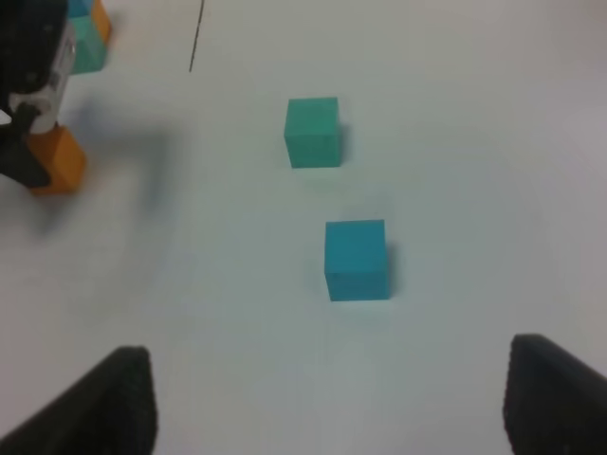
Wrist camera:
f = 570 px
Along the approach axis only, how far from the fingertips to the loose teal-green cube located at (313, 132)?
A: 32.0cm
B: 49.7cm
A: 32.0cm
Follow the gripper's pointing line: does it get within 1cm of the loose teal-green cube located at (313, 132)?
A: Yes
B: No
B: No
